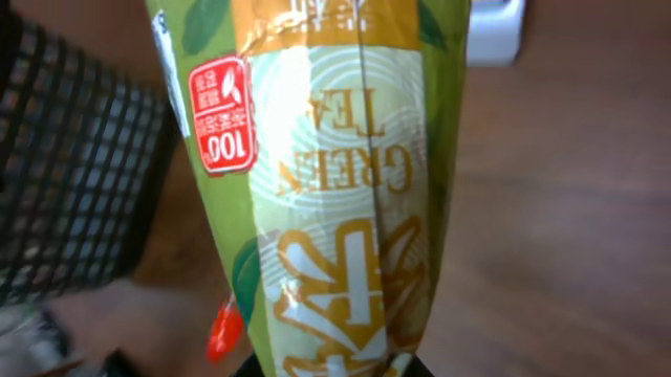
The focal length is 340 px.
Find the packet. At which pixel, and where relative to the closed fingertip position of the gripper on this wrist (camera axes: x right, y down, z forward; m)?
(336, 189), offset (0.001, -0.035, -0.039)

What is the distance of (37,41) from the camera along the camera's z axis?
0.394 metres

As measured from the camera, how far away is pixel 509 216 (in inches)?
12.92

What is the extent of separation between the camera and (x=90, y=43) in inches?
33.99

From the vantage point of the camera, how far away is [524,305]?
0.310 metres

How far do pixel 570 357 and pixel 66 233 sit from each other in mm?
616

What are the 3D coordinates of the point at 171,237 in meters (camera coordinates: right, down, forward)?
(-0.272, 0.085, 0.572)

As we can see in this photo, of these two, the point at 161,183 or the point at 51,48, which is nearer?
the point at 51,48

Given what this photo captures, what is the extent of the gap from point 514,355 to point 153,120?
573 mm

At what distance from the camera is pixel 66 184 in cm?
45.9

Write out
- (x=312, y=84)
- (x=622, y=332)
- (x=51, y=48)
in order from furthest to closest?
1. (x=51, y=48)
2. (x=622, y=332)
3. (x=312, y=84)

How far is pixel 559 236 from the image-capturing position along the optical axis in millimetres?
305

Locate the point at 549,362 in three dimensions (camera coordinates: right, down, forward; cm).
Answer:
(19.0, 15.4, 29.4)

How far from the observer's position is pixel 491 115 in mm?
352

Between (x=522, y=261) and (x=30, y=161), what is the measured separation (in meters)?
0.570

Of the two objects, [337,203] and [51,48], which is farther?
[51,48]

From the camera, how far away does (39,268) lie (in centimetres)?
46.0

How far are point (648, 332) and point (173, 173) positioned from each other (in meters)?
0.640
